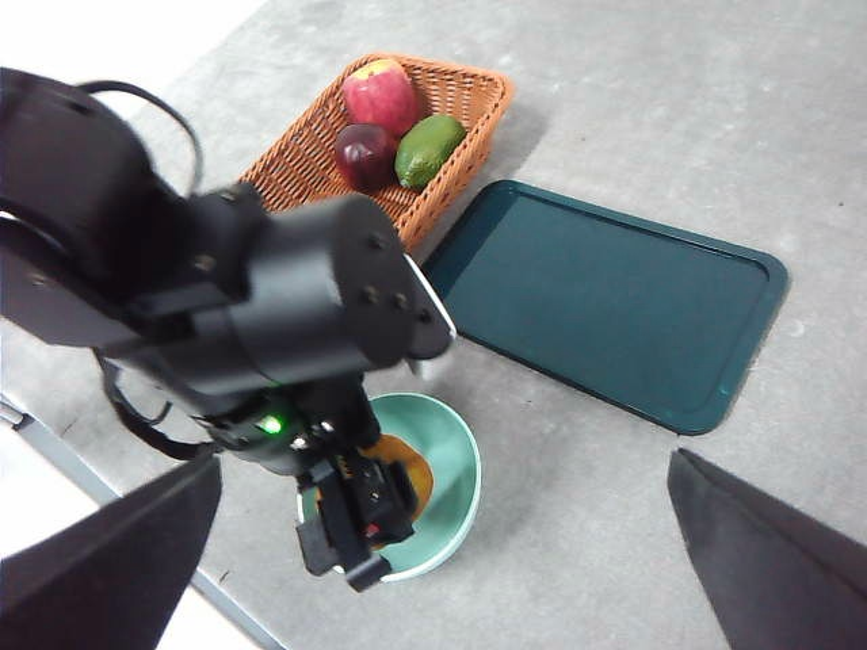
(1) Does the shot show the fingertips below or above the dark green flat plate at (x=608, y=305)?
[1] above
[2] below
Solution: 2
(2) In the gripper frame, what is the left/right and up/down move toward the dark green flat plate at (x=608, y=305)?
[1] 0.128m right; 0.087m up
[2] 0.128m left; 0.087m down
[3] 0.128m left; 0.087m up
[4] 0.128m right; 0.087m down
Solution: 4
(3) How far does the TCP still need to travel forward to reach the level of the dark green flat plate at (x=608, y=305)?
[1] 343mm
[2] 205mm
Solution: 1
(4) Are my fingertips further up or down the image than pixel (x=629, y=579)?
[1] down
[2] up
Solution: 2
